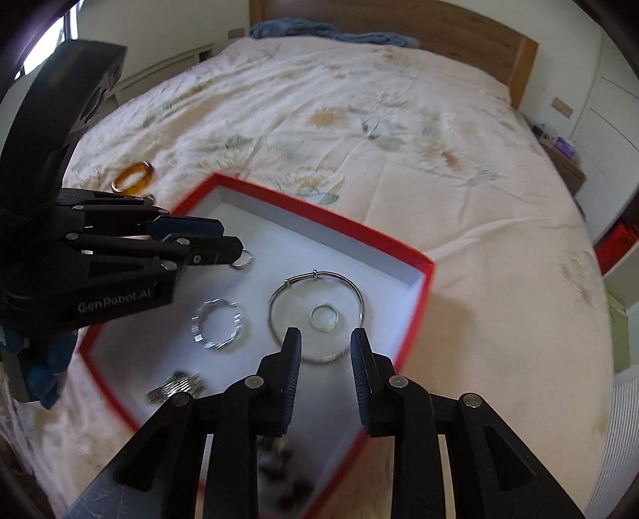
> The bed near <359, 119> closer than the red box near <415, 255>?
no
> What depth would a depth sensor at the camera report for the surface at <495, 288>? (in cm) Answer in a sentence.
That's 17.6 cm.
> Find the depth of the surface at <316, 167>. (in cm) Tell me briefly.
About 25.7 cm.
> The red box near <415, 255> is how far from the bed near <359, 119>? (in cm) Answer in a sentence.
The distance is about 29.7 cm.
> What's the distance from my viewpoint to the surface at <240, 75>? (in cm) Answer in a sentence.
I'd estimate 55.8 cm.
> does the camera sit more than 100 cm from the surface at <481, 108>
no
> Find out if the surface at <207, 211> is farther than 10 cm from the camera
yes
